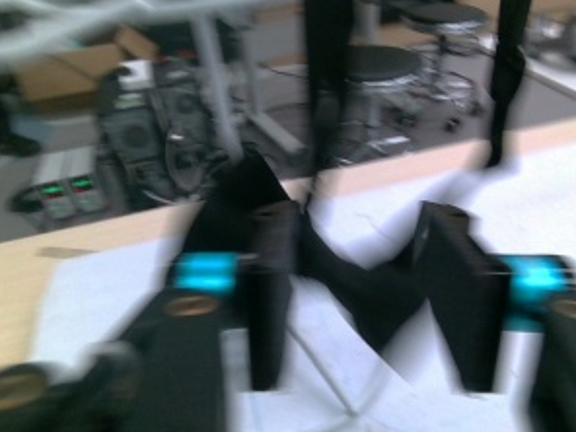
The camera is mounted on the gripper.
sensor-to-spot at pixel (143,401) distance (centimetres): 5.0
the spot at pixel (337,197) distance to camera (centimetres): 37.7
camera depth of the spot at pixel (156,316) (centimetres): 6.7
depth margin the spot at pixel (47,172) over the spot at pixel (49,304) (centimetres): 120.2
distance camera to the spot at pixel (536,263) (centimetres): 7.7
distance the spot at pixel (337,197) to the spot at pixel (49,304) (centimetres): 23.8
